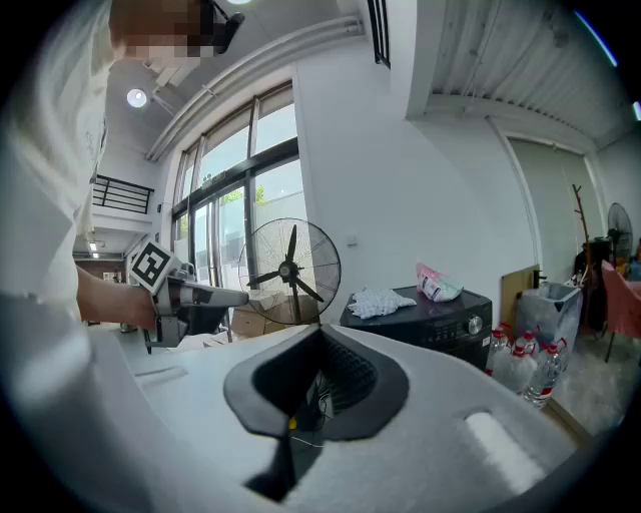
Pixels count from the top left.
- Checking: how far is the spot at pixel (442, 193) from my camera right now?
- 103.9 centimeters from the camera.
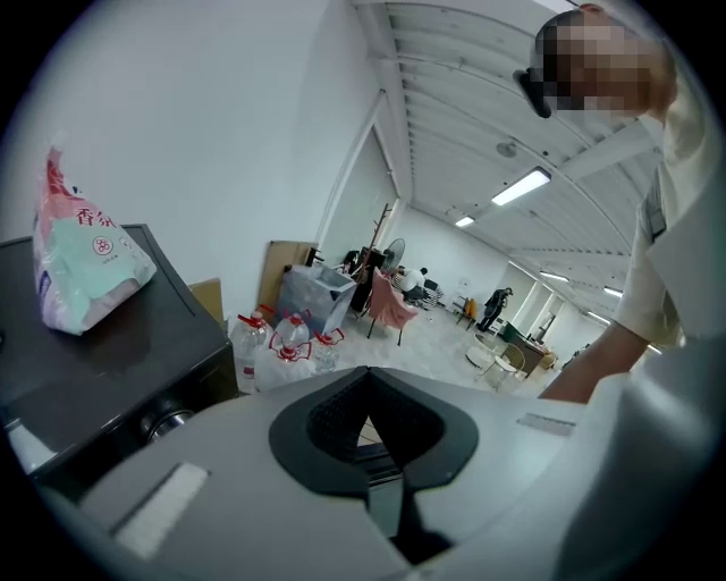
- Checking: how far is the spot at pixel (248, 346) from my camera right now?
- 68.8 centimeters from the camera.
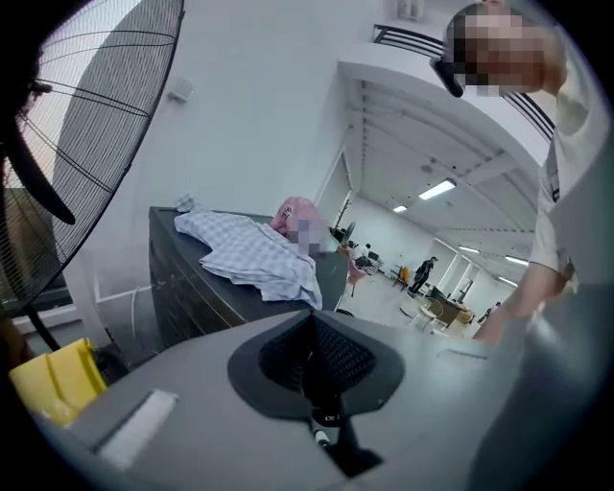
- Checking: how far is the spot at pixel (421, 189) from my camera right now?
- 285.2 centimeters from the camera.
